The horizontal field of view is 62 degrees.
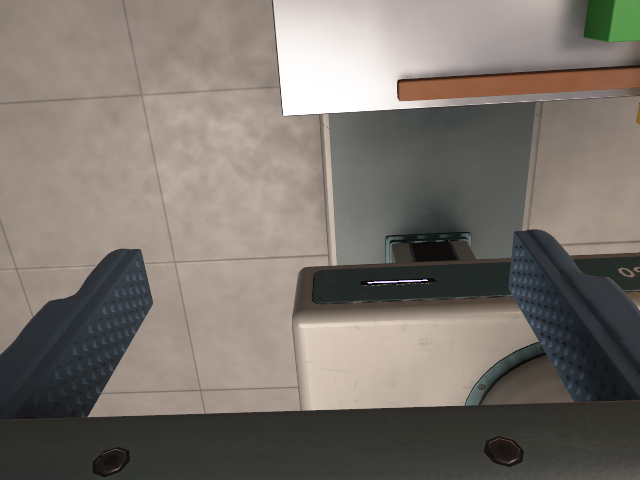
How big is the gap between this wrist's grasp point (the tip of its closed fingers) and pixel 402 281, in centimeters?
29.4

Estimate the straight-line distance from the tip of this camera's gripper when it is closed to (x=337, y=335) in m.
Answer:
0.265

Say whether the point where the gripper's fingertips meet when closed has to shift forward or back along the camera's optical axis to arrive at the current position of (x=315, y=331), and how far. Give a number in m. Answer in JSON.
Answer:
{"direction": "forward", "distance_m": 0.255}

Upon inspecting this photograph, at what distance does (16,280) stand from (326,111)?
1.341 m

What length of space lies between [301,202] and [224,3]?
500mm

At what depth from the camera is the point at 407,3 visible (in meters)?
0.469

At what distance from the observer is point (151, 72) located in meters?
1.257

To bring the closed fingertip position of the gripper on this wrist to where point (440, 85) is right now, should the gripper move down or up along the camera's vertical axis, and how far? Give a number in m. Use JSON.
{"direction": "up", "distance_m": 0.148}

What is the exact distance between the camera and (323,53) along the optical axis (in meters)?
0.488

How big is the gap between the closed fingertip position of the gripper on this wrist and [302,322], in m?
0.260

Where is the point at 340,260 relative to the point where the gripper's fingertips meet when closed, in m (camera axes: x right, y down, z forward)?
(0.043, 0.036, 1.008)

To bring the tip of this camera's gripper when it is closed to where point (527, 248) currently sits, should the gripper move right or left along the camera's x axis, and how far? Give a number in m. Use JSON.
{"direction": "right", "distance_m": 0.055}

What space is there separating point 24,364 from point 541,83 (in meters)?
0.480

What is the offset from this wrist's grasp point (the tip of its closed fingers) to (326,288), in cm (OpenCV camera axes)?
(0.4, 3.2, 28.4)

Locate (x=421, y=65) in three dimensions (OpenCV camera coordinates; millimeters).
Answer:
(93, -160, 490)

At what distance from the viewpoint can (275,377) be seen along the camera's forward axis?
1.629 metres

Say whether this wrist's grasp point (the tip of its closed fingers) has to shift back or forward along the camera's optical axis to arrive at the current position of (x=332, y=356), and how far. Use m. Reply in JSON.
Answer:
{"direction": "forward", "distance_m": 0.265}

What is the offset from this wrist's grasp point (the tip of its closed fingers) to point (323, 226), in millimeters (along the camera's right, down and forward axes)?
(7, -44, 1248)

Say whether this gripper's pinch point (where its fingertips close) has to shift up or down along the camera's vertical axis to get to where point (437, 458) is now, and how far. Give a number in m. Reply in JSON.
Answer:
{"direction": "down", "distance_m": 0.019}

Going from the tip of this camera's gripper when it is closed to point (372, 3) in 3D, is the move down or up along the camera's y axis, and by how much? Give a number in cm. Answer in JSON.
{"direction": "up", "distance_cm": 21.7}
